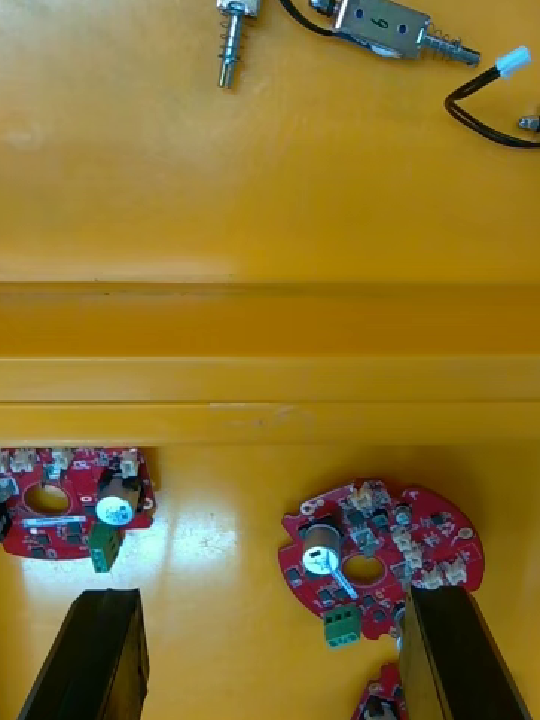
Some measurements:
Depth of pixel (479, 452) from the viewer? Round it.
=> Maybe 0.26 metres.
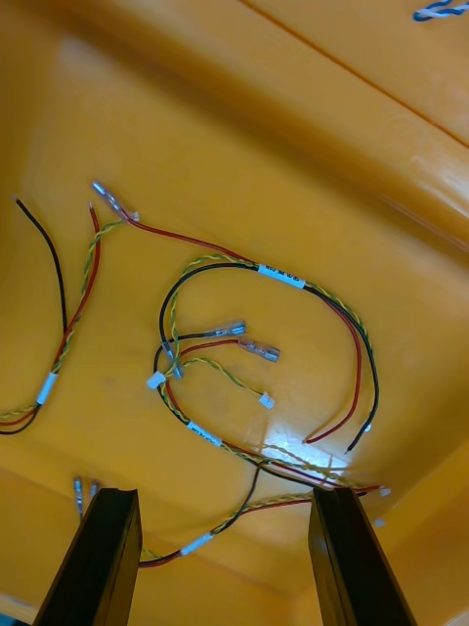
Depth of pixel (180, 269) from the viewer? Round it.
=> Maybe 0.19 metres.
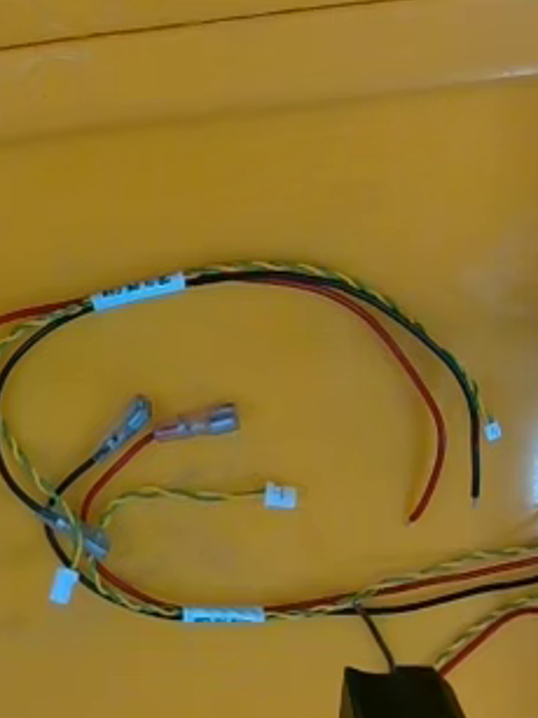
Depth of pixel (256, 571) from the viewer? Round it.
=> Maybe 0.28 metres.
